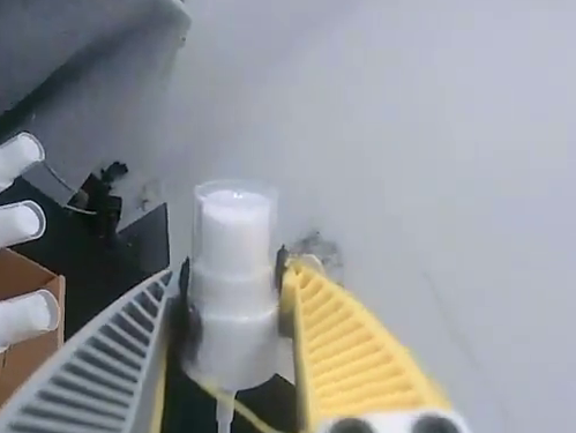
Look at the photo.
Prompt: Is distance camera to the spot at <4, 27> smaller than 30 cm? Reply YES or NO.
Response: NO

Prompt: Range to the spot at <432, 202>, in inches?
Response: 38.3 in

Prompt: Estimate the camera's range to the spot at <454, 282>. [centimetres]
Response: 89.1 cm

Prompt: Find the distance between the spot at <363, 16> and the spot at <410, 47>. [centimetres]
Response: 18.4 cm

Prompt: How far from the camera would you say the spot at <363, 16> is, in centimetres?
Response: 125.6 cm

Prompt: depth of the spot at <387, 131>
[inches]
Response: 43.1 in

